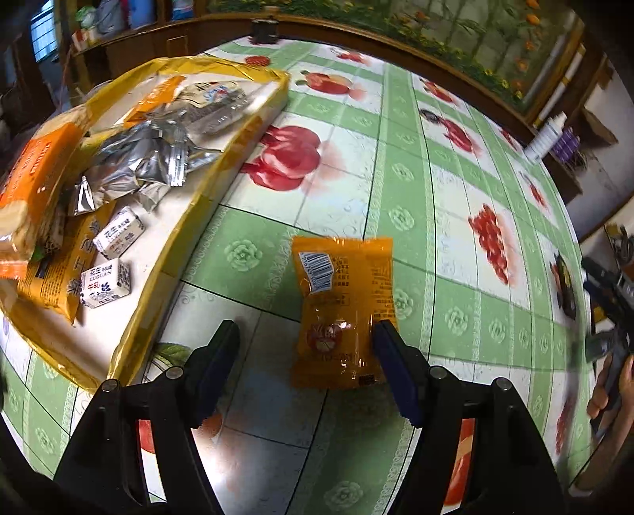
camera-to-surface at [293, 186] distance	17.4 centimetres
the surface at [291, 430] camera distance	10.4 centimetres
the surface at [235, 92] depth estimate	15.7 centimetres
range to the surface at [300, 426]	10.6 centimetres
3D distance between the surface at [291, 430] and the surface at [293, 186]	15.8 centimetres
